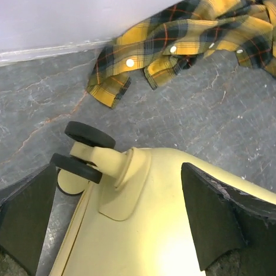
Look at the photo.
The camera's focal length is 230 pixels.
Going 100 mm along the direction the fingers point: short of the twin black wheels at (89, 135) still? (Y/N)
N.
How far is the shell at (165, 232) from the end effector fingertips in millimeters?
74
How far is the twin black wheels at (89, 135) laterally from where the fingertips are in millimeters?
left 28
